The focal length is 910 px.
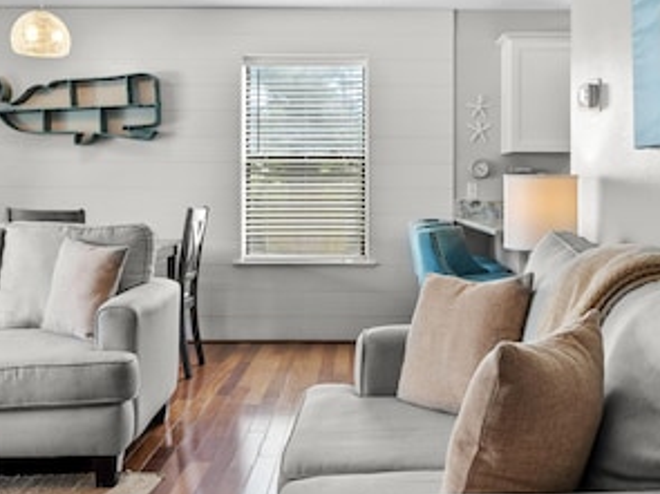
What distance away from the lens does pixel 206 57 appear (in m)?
6.69

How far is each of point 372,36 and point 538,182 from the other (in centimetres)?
346

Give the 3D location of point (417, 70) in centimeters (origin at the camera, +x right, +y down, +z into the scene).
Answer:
(65, -131, 668)

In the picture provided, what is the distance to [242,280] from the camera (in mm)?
6799

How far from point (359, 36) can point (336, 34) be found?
0.17 meters

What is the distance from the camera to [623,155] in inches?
120

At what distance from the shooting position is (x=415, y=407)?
2.76m

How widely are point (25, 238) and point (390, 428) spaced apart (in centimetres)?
240

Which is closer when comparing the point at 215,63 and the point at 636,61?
the point at 636,61

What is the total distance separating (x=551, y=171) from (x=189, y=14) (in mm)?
2910

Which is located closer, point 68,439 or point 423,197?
point 68,439

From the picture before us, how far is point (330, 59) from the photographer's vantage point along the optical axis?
6640 mm

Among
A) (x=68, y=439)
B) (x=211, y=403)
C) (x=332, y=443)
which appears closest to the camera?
(x=332, y=443)

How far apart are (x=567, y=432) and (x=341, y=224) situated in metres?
5.35

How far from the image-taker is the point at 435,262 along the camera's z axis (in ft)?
16.9

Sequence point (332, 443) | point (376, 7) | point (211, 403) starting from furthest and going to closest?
point (376, 7)
point (211, 403)
point (332, 443)

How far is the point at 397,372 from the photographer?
296cm

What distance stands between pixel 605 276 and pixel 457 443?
769 mm

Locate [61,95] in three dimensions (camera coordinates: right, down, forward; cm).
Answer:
(-199, -113, 667)

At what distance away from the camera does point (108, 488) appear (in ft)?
11.8

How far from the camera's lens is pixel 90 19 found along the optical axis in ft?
21.8

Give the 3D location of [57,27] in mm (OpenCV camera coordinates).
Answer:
(-1639, -1316, 5378)
